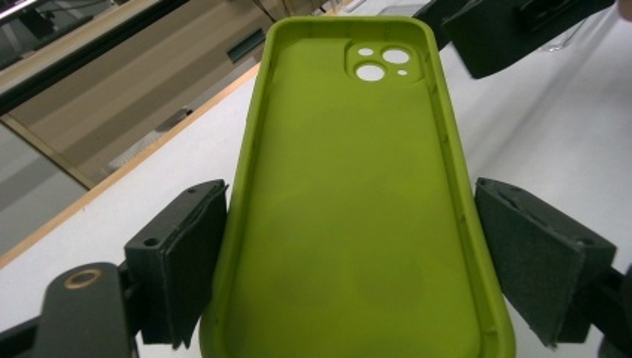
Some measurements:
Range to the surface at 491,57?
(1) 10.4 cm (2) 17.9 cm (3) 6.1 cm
(1)
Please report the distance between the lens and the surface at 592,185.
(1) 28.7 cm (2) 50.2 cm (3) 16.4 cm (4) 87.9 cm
(3)
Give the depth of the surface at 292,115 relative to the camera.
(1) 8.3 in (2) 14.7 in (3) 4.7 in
(3)
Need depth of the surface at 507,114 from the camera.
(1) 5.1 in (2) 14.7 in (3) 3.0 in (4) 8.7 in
(4)
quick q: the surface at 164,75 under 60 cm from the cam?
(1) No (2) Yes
(1)
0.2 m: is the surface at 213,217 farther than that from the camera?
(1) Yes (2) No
(2)
